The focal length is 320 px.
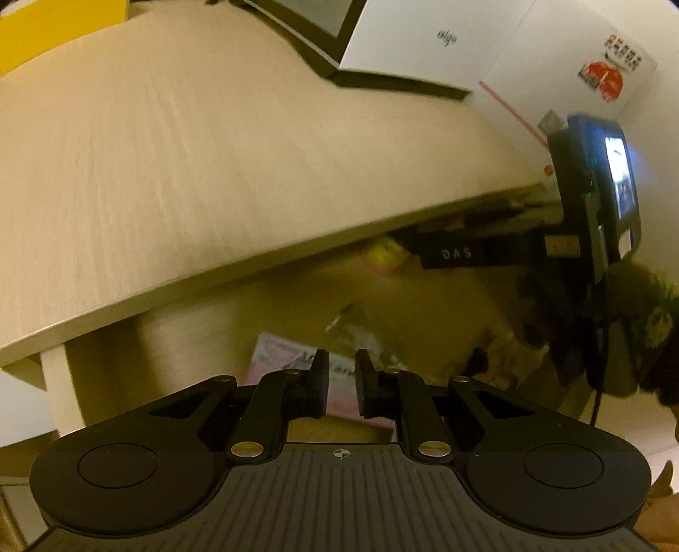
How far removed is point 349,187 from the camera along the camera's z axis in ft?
0.586

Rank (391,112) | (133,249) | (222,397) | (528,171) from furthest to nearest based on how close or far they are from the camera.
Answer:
(528,171) > (391,112) > (133,249) > (222,397)

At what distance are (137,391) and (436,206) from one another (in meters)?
0.244

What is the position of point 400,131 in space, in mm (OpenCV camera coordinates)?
(47, -125, 241)

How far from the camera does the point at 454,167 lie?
24.5cm

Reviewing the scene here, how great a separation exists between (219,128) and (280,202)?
6.9cm

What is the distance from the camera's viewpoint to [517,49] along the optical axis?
0.792 feet

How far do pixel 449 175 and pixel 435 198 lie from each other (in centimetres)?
4.3

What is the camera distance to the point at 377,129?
22.9 centimetres

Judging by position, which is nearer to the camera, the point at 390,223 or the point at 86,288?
the point at 86,288

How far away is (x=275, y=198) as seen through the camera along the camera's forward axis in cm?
15.3

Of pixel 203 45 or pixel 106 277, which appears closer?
pixel 106 277

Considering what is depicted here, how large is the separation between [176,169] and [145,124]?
5.1 cm

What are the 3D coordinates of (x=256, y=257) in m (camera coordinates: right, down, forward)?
(-0.038, -0.010, 0.135)

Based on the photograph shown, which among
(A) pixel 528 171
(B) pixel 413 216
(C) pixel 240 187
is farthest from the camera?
(A) pixel 528 171

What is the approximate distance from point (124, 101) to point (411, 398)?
237 mm

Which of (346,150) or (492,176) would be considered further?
(492,176)

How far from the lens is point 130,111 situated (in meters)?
0.146

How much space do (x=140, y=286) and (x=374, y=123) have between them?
209 mm

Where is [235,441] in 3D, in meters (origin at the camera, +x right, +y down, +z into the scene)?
(-0.024, 0.036, 0.061)

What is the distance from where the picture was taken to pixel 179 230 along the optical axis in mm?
124

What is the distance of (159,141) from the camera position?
0.143m

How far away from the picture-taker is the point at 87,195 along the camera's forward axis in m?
0.110
